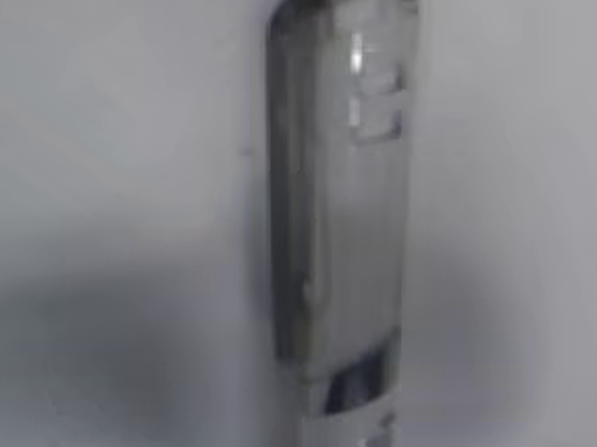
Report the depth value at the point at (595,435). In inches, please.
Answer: 5.0 inches.
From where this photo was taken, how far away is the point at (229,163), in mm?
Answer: 115 millimeters.
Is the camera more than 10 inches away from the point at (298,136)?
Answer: Nope.
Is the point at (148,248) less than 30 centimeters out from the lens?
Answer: Yep.
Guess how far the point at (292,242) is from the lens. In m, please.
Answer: 0.110 meters.
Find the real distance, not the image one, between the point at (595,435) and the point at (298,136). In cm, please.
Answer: 5.7 centimeters.
